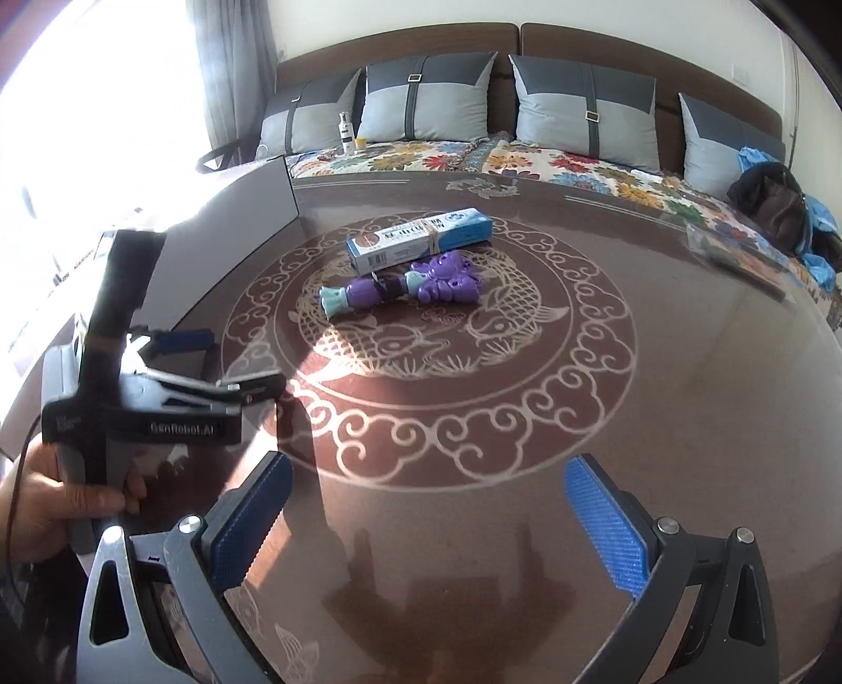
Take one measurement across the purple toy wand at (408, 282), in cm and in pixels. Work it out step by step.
True size ≈ 12.5 cm
Edge pixels: (320, 292), (477, 275)
Apparent size = √((477 − 320)² + (292 − 275)²) = 158 px
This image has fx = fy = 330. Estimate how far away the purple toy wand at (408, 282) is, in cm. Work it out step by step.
Depth = focal length × true size ÷ apparent size = 330 × 12.5 ÷ 158 = 26.1 cm
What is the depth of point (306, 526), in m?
0.145
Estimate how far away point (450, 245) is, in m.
0.301
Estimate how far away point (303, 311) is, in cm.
26.3
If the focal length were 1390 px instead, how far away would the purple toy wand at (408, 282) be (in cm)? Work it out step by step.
Depth = focal length × true size ÷ apparent size = 1390 × 12.5 ÷ 158 = 110.0 cm
